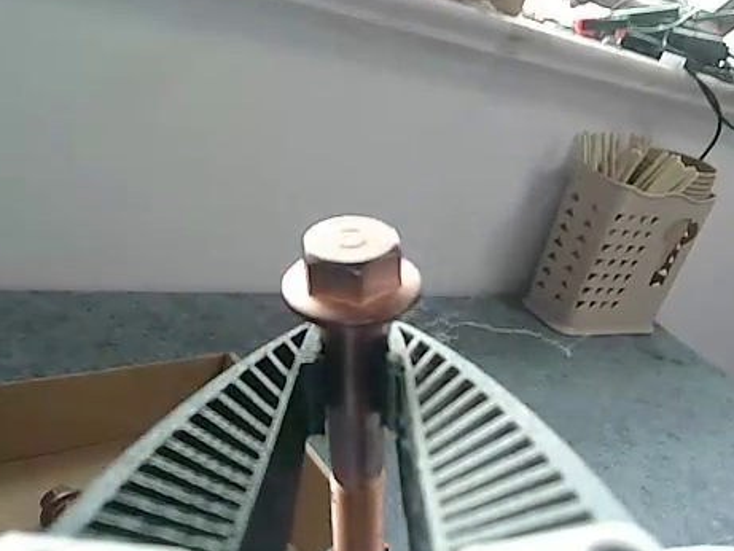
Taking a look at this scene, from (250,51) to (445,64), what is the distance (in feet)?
0.510

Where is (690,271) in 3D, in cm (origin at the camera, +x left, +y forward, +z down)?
(-35.0, 78.9, -0.5)

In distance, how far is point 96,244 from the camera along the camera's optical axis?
498 millimetres

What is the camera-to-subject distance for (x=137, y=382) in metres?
0.380

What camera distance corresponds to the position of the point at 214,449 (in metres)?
0.099

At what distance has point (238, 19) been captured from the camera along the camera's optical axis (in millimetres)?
459

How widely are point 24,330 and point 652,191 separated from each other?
1.663 feet

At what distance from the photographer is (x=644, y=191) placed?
0.631 meters

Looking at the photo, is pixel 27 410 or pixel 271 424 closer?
pixel 271 424

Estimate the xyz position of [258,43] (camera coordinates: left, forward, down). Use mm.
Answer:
(72, 473, -155)

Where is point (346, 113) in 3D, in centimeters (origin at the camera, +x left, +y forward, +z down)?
(1.5, 53.1, -12.1)

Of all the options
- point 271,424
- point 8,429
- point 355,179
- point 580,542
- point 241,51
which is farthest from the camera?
point 355,179

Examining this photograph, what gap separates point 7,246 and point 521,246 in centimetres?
44.3

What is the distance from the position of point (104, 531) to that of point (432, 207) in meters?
0.546

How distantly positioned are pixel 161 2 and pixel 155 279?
0.201 meters

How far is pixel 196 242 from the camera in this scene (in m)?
0.533

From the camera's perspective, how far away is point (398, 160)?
575mm

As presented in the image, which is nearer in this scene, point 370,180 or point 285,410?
point 285,410

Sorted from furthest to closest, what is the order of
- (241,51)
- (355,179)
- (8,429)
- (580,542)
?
(355,179) → (241,51) → (8,429) → (580,542)

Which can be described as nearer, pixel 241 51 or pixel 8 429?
pixel 8 429

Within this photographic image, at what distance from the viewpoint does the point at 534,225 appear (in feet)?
2.245

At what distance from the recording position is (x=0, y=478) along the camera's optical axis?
13.67 inches

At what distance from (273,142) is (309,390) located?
41.6 cm
